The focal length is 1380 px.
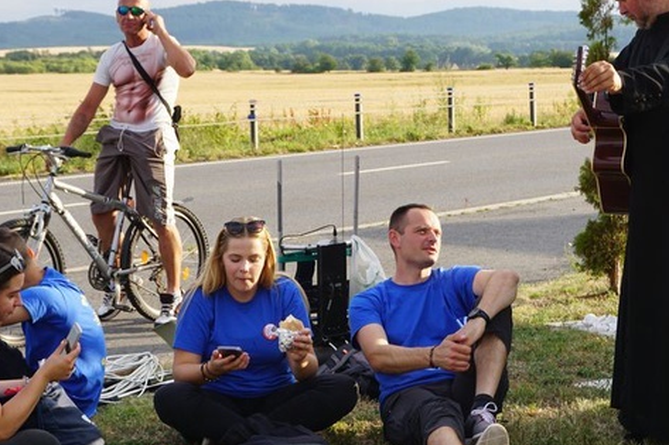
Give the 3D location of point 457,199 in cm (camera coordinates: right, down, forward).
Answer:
(139, -26, 1559)

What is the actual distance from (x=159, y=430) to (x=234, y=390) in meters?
0.52

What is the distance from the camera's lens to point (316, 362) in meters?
6.12

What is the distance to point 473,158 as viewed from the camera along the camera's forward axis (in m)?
20.7

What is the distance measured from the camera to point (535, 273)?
35.5 ft

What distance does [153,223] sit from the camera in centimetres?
877

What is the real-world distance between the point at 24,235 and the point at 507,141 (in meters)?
16.6

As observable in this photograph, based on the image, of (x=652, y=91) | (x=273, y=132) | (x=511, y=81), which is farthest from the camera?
(x=511, y=81)

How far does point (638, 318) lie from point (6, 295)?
2.58m

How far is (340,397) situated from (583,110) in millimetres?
1631

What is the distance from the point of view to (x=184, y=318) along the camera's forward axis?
6116mm

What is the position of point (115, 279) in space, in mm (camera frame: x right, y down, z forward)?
(-1416, 366, 8914)

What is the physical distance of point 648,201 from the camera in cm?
573

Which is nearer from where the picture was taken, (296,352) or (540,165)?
(296,352)

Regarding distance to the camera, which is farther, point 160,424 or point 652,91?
point 160,424

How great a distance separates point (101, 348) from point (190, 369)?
48 centimetres

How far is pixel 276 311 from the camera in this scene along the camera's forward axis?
616cm

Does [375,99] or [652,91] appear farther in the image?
[375,99]

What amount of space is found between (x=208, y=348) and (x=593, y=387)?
205 centimetres

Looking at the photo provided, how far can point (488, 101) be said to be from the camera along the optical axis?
3796cm

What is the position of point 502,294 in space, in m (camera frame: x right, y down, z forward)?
(0.73, 0.31, 5.97)

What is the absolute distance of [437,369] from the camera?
237 inches

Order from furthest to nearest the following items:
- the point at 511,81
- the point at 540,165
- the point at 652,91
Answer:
the point at 511,81
the point at 540,165
the point at 652,91
